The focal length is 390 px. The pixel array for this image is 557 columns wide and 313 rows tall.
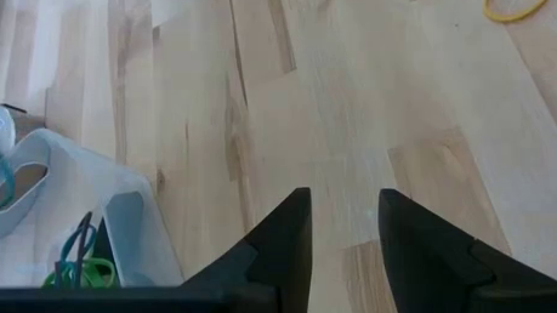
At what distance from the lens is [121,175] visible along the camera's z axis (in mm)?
321

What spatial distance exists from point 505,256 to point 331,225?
16.9 centimetres

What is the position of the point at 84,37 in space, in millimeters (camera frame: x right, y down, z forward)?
(-203, -126, 423)

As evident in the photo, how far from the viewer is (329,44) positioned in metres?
0.270

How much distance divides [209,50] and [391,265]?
27.3cm

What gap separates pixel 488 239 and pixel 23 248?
37.5 centimetres

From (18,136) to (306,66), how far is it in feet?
0.907

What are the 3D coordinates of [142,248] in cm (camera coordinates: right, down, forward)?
(-9.6, 6.5, 29.2)

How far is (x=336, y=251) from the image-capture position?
227 mm

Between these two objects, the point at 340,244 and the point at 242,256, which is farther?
the point at 340,244

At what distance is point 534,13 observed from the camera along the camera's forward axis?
208 millimetres

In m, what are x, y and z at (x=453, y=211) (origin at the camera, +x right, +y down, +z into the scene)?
(0.093, 0.029, 0.202)

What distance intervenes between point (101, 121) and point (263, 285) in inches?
13.76

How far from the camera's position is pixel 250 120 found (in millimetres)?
285

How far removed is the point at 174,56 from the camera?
0.346 m

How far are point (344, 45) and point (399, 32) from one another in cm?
3.9

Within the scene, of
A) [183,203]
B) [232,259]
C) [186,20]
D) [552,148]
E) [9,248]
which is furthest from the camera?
[9,248]

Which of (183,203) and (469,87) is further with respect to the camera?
(183,203)

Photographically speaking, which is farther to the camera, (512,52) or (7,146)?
(7,146)

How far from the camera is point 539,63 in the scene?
200 millimetres

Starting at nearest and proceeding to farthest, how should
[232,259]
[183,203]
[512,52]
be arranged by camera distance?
[232,259]
[512,52]
[183,203]

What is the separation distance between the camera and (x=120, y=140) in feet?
1.139

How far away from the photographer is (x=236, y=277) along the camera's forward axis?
6.2cm
